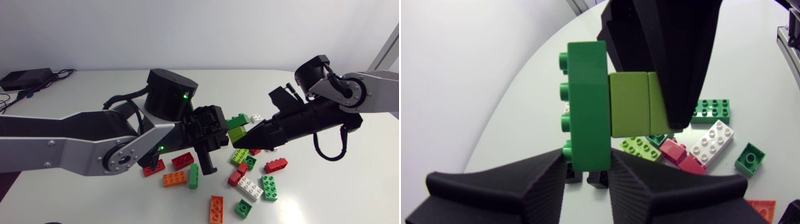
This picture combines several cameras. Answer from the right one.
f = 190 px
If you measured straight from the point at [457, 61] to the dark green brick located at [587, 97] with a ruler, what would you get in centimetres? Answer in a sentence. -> My estimate is 69.0 cm.
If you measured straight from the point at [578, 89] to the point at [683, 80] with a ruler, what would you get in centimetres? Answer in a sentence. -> My estimate is 5.3 cm.
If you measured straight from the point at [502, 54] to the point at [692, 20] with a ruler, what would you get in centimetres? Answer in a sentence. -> My estimate is 80.3 cm.
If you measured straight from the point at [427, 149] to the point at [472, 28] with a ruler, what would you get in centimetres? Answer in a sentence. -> My estimate is 48.6 cm.
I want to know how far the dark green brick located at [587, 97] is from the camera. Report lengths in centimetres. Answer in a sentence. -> I'd estimate 10.0 cm.
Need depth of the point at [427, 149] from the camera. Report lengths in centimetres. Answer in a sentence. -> I'd say 43.2 cm.
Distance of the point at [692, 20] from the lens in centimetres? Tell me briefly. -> Roughly 8.0 cm.
